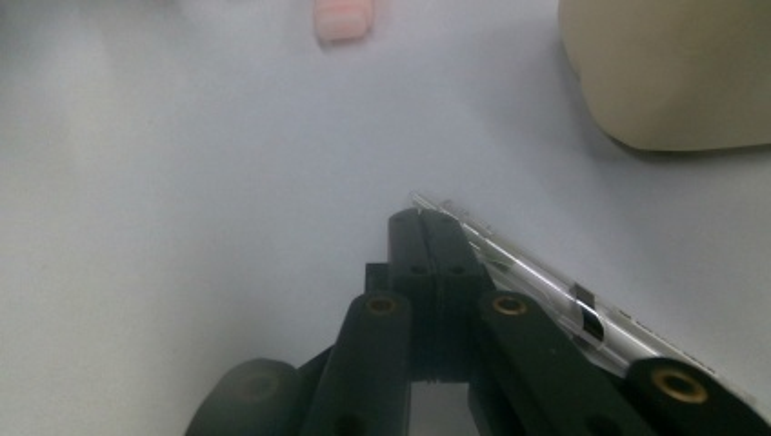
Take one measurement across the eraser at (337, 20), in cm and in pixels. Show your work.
Physical size ≈ 2.4 cm
Endpoints: (315, 20), (371, 20)
Size in the image = 371 − 315 = 56 px
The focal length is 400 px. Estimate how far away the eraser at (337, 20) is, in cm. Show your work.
Depth = focal length × physical size / size in the image = 400 × 2.4 / 56 = 17.1 cm
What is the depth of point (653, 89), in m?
0.10
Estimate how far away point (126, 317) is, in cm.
12.9
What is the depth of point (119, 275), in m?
0.14
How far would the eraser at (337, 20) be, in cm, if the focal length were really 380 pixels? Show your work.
Depth = focal length × physical size / size in the image = 380 × 2.4 / 56 = 16.3 cm
